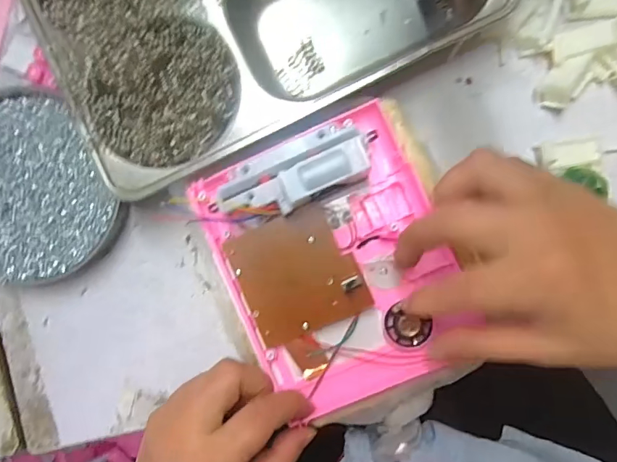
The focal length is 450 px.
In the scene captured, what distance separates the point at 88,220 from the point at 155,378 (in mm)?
126

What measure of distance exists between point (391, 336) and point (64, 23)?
0.282 meters

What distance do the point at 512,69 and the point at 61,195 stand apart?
1.070 feet

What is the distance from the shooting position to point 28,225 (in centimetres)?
31.4

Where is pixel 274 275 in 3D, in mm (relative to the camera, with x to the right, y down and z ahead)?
(-22, 28, 286)

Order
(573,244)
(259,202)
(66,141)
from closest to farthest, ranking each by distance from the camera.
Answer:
1. (573,244)
2. (259,202)
3. (66,141)

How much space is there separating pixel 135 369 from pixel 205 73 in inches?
8.47

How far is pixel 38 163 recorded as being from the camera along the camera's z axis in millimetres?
317

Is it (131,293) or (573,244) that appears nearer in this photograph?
(573,244)

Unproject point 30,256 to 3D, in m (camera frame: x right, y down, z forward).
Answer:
(-0.197, 0.018, 0.312)

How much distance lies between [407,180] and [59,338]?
279mm

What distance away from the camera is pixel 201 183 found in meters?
0.289

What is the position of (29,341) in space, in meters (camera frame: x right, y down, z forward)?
(-0.212, 0.084, 0.332)

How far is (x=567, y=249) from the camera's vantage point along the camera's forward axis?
0.192 meters

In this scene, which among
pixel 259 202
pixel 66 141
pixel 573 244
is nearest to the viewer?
pixel 573 244

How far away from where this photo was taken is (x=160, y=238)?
32.9 cm

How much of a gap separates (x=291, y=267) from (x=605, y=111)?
0.235 m

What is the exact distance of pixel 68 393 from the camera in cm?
33.2

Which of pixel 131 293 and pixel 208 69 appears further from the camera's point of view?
pixel 131 293

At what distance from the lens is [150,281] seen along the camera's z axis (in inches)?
12.92

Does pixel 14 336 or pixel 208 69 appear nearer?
pixel 208 69

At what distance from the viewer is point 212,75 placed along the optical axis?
0.287 m

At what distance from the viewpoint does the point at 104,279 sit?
13.05 inches
